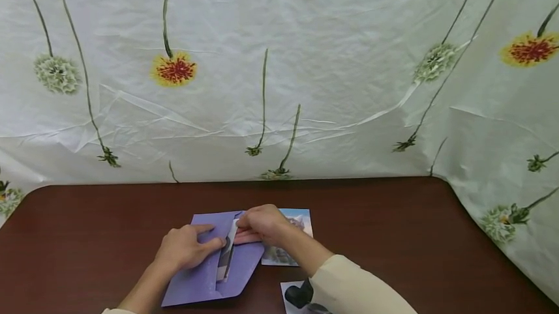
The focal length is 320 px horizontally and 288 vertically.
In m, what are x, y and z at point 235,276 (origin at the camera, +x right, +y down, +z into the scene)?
(-0.071, 0.215, 0.500)

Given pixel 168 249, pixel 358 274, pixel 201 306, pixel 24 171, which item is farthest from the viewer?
pixel 24 171

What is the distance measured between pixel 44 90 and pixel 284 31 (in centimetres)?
42.8

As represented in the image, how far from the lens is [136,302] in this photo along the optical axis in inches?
14.95

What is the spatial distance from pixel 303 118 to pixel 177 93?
0.759 feet

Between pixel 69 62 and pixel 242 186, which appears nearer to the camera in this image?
pixel 69 62

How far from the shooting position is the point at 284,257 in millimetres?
584

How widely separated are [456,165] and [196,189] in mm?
613

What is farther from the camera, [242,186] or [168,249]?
[242,186]

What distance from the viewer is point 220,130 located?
1.933ft

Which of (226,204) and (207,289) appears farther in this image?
(226,204)

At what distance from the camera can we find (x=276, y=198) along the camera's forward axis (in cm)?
78.1

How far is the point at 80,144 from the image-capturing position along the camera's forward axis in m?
0.60

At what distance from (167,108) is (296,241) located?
1.105ft

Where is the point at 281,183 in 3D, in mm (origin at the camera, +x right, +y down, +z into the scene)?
(3, 78, 823)

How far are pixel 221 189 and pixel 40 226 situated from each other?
399 mm

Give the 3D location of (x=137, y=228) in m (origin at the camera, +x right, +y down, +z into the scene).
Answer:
(-0.319, 0.179, 0.679)

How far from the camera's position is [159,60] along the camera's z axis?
1.607ft

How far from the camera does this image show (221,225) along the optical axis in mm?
620

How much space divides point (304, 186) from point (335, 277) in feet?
1.36

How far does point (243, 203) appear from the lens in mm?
770

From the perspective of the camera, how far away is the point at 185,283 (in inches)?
19.61

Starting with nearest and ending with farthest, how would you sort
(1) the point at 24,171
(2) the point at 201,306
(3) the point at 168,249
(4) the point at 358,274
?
1. (4) the point at 358,274
2. (3) the point at 168,249
3. (2) the point at 201,306
4. (1) the point at 24,171
